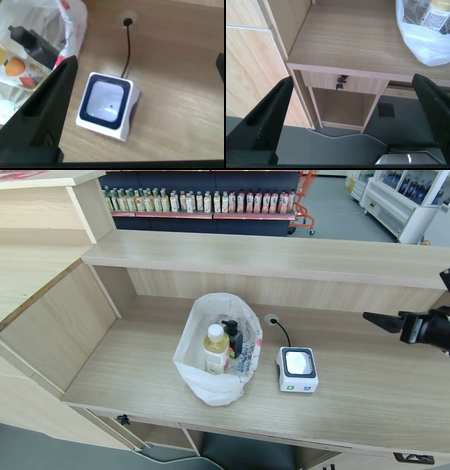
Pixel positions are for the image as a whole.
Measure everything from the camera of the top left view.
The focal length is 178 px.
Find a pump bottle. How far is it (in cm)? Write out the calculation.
Pixel: (35, 45)
Opposite edges: (26, 52), (40, 36)
Size in the image = √((40 - 26)² + (52 - 36)²) = 21 px
Actual size ≈ 4.6 cm
Depth = focal length × actual size / size in the image = 178 × 4.6 / 21 = 39.0 cm
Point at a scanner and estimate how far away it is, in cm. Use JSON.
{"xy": [106, 103], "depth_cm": 33.5}
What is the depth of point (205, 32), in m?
0.427
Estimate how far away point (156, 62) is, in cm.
41.3
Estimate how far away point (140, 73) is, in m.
0.407
